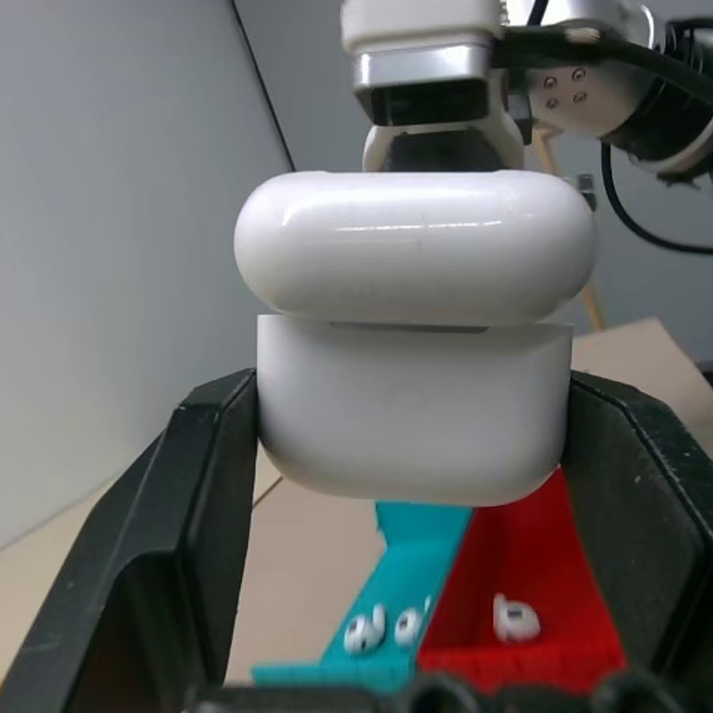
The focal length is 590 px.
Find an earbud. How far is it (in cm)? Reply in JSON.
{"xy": [514, 617], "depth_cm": 24.1}
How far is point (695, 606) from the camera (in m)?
0.06
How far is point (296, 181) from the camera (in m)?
0.08
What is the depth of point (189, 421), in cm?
7.9
